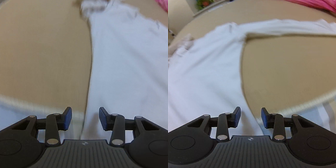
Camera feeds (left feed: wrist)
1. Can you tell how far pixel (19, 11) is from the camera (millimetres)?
Approximately 304 mm.
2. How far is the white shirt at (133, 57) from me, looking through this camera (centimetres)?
Estimated at 28.1 cm.
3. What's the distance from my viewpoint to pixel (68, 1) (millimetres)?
It's about 378 mm away.
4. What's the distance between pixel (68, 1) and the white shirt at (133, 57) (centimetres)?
Estimated: 36.3 cm.
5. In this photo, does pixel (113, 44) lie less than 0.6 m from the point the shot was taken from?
yes
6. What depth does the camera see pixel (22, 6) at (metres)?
0.323 m or so.
